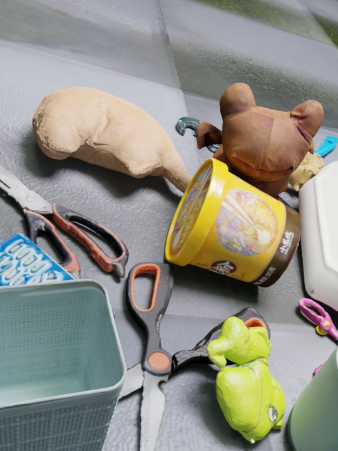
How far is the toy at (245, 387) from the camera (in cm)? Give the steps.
Edges: (229, 316), (261, 439)
True size ≈ 10.9 cm
Apparent size = √((261 − 229)² + (439 − 316)²) = 127 px
Focal length ≈ 570 px
Depth = focal length × true size ÷ apparent size = 570 × 10.9 ÷ 127 = 48.9 cm
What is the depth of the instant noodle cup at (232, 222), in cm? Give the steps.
Edges: (179, 204), (291, 259)
True size ≈ 13.6 cm
Apparent size = √((291 − 179)² + (259 − 204)²) = 125 px
Depth = focal length × true size ÷ apparent size = 570 × 13.6 ÷ 125 = 62.0 cm
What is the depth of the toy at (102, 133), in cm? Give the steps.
Edges: (32, 129), (186, 170)
True size ≈ 19.5 cm
Apparent size = √((186 − 32)² + (170 − 129)²) = 159 px
Depth = focal length × true size ÷ apparent size = 570 × 19.5 ÷ 159 = 69.9 cm
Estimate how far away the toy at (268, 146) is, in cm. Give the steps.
Edges: (226, 89), (313, 152)
True size ≈ 12.9 cm
Apparent size = √((313 − 226)² + (152 − 89)²) = 107 px
Depth = focal length × true size ÷ apparent size = 570 × 12.9 ÷ 107 = 68.7 cm
